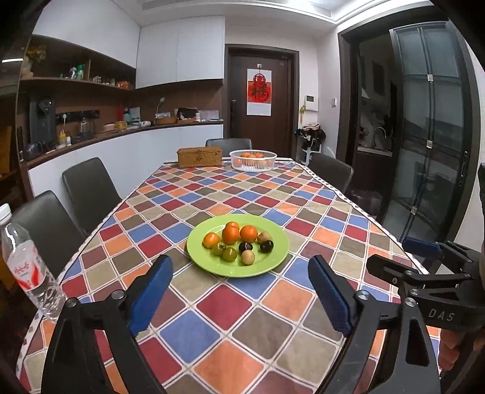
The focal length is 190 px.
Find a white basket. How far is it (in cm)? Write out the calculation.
Pixel: (248, 164)
Endpoints: (231, 161), (275, 161)
Span in pixels = 275 − 231 = 44 px
True span ≈ 23.4 cm
Depth = focal length × true span ÷ span in pixels = 190 × 23.4 ÷ 44 = 101.0 cm
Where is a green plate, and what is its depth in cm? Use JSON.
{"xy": [201, 255], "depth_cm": 35.9}
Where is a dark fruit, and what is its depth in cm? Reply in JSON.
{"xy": [266, 246], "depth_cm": 37.6}
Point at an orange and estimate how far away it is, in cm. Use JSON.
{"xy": [248, 232], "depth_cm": 40.3}
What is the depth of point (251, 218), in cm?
48.6
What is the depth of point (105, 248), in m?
0.37
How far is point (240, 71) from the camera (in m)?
2.01
